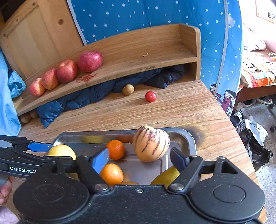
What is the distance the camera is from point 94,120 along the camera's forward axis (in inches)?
11.44

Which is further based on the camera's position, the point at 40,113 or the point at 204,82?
the point at 204,82

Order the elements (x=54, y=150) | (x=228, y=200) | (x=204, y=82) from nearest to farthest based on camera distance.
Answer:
(x=228, y=200) → (x=54, y=150) → (x=204, y=82)

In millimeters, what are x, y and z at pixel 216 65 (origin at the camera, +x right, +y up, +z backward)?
(254, 178, -347)

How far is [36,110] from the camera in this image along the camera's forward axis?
0.335 metres

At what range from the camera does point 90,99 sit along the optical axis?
13.17 inches

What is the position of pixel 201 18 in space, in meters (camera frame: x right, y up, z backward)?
(0.168, 0.274, -0.242)

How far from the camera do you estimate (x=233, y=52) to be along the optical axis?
27.3cm

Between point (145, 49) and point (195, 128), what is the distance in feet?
0.856

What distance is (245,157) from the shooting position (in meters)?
0.150

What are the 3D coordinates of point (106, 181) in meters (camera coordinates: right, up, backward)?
(-0.048, -0.090, -0.166)

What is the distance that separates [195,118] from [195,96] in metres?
0.063

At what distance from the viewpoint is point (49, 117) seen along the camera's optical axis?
0.325m

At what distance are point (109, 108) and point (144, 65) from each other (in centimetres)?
13.2

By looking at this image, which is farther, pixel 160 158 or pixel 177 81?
pixel 177 81

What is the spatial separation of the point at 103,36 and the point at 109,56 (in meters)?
0.066

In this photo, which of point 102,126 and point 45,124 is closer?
point 102,126

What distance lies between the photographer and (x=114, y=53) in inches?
13.23

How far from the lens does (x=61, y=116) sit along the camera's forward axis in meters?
0.338

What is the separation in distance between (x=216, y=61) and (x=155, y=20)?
230mm

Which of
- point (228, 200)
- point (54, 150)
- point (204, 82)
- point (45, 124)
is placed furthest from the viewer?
point (204, 82)

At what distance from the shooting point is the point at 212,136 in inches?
7.68

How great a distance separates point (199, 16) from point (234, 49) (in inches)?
5.62
